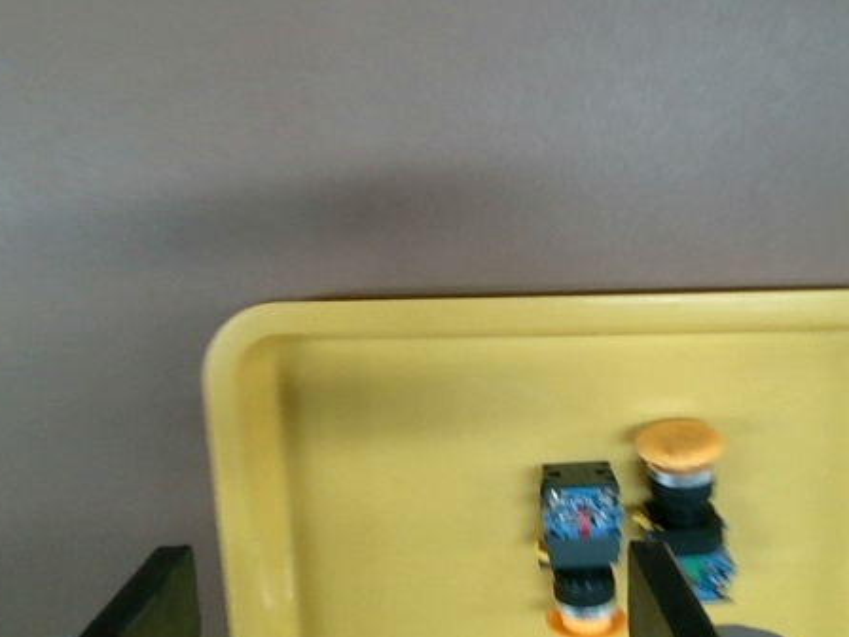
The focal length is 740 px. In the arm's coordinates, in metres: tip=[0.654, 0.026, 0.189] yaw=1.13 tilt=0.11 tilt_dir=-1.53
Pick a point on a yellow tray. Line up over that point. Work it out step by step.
Yellow tray: pixel (383, 433)
Where the gripper would land: (473, 347)
Error right in the picture ≈ -0.044 m
Error up in the picture ≈ -0.044 m
Picture right, in the arm's axes = (cos(yaw), sin(yaw)) = (cos(1.13), sin(1.13)) = (0.427, 0.904)
Picture up, in the arm's axes = (-sin(yaw), cos(yaw)) = (-0.904, 0.427)
Move = error right × picture right + error up × picture up = -0.044 × (0.427, 0.904) + (-0.044) × (-0.904, 0.427) = (0.021, -0.059) m
Goal = tip + move = (0.654, 0.026) + (0.021, -0.059) = (0.675, -0.033) m
Length of the move = √(0.021² + (-0.059)²) = 0.063 m
Lined up before the move (within 0.02 m)? 0.063 ≥ 0.02, so no
